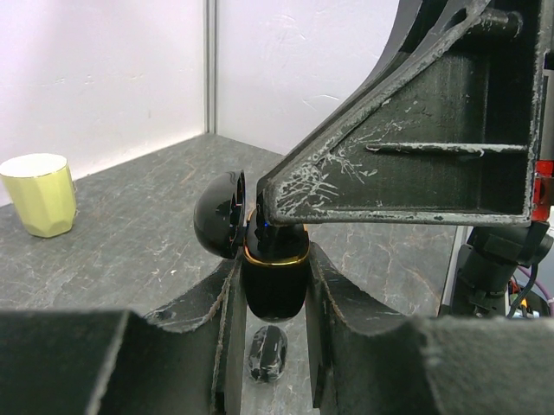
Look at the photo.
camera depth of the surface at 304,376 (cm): 37.1
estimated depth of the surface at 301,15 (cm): 78.0
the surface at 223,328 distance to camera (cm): 7.6
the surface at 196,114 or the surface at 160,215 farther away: surface at 196,114
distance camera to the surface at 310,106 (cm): 85.8
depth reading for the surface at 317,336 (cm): 9.8
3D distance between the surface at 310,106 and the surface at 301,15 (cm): 20.6
